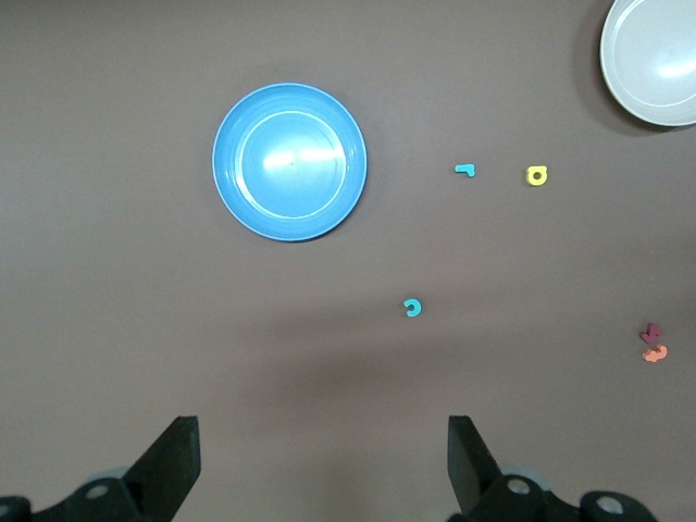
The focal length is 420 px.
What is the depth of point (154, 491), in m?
0.117
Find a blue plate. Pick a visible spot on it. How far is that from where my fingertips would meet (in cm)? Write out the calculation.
Where the fingertips would meet: pixel (324, 425), depth ≈ 16.4 cm
Blue plate: pixel (288, 149), depth ≈ 54.8 cm
Ahead = object depth - fingertip depth = 54.8 - 16.4 = 38.4 cm
Right of the fingertips ≈ -7.1 cm
Down from the fingertips ≈ -21.3 cm
Distance = √(ahead² + right² + down²) = √(38.4² + (-7.1)² + (-21.3)²) = 44.5 cm
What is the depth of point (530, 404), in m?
0.603
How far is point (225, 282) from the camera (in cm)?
58.0
